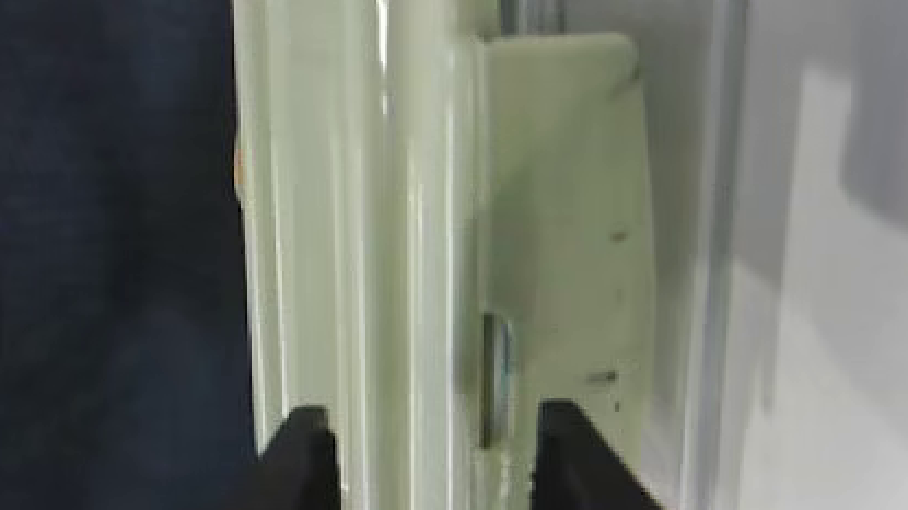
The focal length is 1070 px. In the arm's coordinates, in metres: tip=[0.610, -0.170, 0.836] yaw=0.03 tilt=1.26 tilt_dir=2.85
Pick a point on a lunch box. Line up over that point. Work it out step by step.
Lunch box: at (386, 204)
Spot straight below the gripper: (885, 417)
Error right in the picture ≈ -0.023 m
Error up in the picture ≈ 0.029 m
Picture right, in the arm's axes = (cos(yaw), sin(yaw)) = (cos(0.03), sin(0.03)) = (1.000, 0.030)
Picture up, in the arm's axes = (-sin(yaw), cos(yaw)) = (-0.030, 1.000)
Move = error right * picture right + error up * picture up = -0.023 * (1.000, 0.030) + 0.029 * (-0.030, 1.000) = (-0.024, 0.028) m
Goal = tip + move = (0.610, -0.170) + (-0.024, 0.028) = (0.586, -0.142) m
Length of the move = sqrt((-0.024)^2 + 0.028^2) = 0.037 m
Already lined up (within 0.02 m)? 0.037 >= 0.02, so no
